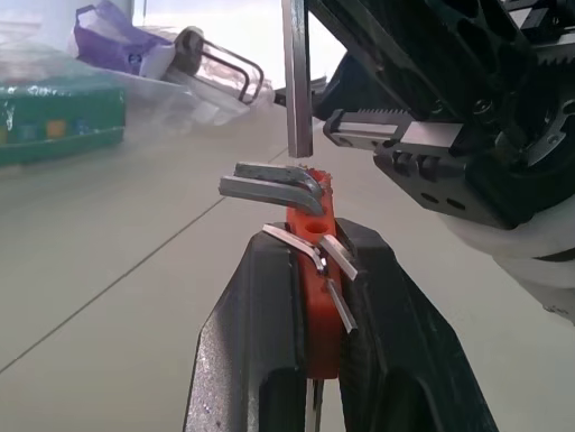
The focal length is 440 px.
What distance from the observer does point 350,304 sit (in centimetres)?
7.2

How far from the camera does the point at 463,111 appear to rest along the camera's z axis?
0.10m

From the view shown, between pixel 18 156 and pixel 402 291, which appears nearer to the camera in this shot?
pixel 402 291

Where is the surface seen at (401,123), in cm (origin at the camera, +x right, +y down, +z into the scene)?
(3.2, -2.6, 12.6)

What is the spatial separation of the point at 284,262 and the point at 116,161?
1.457 feet

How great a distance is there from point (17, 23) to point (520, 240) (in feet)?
1.65

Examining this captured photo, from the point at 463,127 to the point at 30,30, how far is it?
1.605ft

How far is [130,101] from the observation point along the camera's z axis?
496 millimetres

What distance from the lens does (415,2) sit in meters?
0.09

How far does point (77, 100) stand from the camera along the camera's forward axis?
437 millimetres

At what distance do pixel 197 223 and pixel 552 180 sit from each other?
33.1 centimetres

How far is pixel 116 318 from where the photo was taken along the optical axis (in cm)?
29.3

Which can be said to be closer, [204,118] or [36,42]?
[36,42]

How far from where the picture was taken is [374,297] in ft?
0.22

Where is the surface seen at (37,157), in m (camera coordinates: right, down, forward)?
(-0.246, -0.057, 0.423)

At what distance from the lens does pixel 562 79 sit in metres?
0.10

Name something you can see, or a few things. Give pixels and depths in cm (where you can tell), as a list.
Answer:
- loose hex key (297, 52)
- hex key holder (314, 265): 7.9 cm
